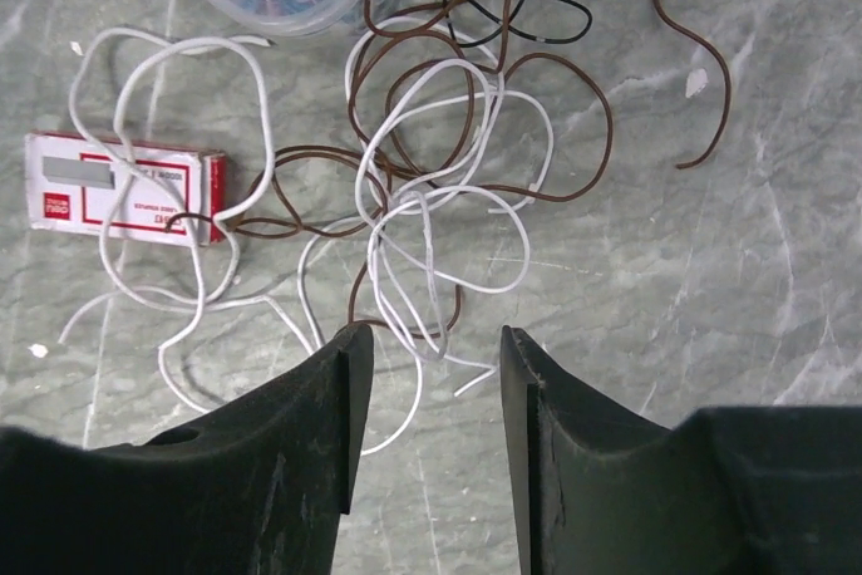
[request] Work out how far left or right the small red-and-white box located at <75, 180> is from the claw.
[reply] 14.1 cm to the left
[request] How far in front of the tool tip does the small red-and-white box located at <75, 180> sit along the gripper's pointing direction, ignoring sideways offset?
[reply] 7.8 cm
